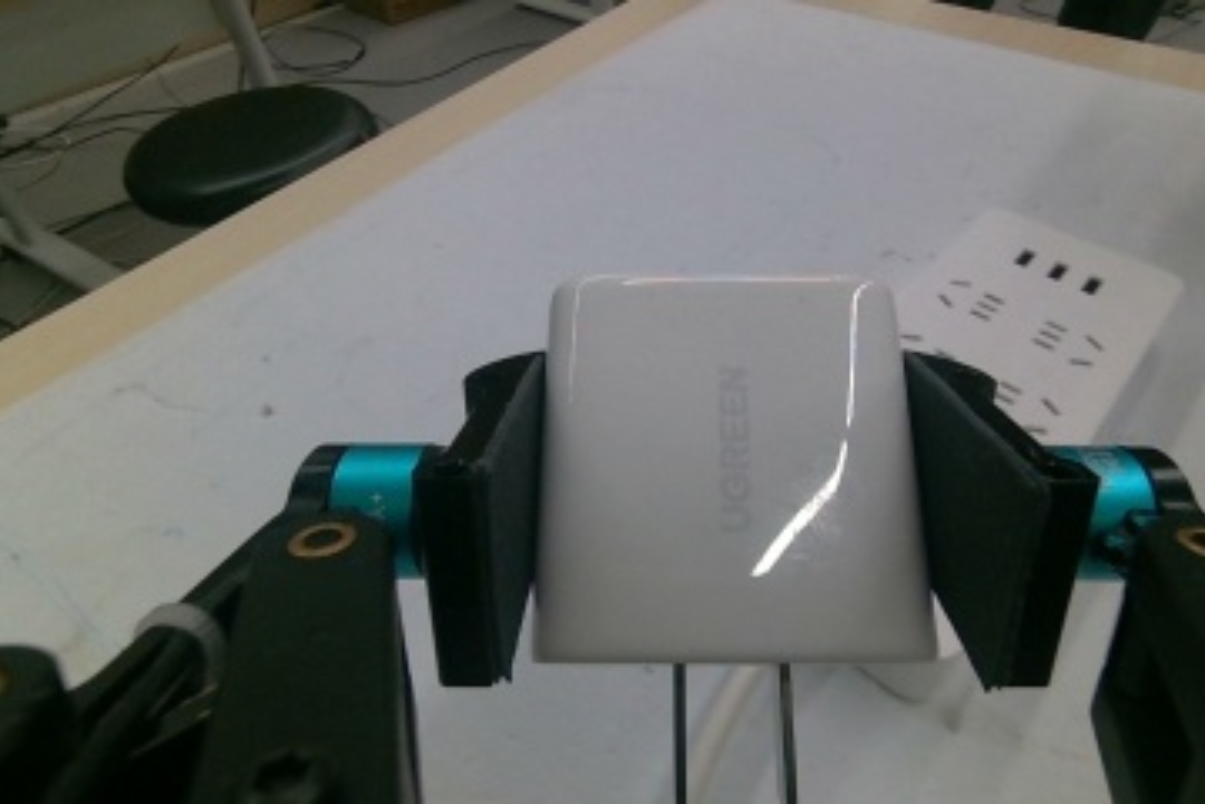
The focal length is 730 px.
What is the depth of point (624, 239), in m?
0.37
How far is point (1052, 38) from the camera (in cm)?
53.9
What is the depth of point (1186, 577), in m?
0.07
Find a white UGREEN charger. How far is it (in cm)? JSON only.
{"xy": [731, 534], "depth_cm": 9.3}
